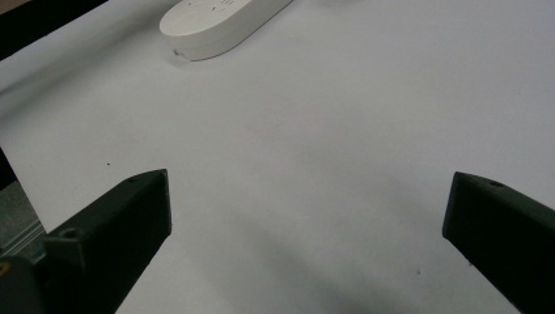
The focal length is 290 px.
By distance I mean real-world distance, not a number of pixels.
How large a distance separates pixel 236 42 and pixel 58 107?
0.215 meters

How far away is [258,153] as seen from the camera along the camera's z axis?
0.647 feet

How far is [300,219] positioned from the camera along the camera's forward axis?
0.526 ft

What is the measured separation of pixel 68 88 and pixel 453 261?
413 millimetres

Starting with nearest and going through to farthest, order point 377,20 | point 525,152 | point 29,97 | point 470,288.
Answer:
point 470,288 < point 525,152 < point 377,20 < point 29,97

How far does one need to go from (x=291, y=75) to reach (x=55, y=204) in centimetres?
21.4

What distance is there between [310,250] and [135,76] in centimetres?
27.4

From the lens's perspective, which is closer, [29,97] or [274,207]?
[274,207]

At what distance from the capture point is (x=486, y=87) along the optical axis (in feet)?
0.585

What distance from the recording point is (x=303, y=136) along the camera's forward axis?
0.640ft

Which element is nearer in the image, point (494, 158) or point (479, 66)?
point (494, 158)

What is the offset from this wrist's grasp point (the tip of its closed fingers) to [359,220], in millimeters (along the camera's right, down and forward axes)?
(35, 27, 38)

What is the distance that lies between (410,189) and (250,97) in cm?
14.2

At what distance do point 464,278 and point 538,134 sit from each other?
92 mm

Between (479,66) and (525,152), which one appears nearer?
(525,152)

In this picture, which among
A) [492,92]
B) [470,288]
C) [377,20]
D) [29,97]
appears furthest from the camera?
[29,97]

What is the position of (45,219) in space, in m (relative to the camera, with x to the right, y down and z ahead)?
(-0.175, 0.047, 0.213)

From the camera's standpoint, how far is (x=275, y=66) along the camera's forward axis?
9.97 inches

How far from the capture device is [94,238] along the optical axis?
59 millimetres

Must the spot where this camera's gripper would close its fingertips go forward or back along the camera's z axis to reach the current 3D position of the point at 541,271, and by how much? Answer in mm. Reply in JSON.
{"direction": "back", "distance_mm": 50}

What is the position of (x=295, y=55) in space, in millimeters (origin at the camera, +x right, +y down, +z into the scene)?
(16, -90, 254)

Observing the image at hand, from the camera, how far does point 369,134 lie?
0.181 meters

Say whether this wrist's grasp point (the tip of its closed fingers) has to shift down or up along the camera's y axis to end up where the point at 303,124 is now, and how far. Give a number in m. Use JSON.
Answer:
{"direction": "up", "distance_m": 0.029}

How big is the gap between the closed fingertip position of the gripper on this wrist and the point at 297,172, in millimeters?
67

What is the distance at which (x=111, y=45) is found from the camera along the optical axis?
382 millimetres

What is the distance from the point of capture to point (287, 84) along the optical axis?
0.233 meters

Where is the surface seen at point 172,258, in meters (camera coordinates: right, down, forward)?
(-0.062, 0.060, 0.167)
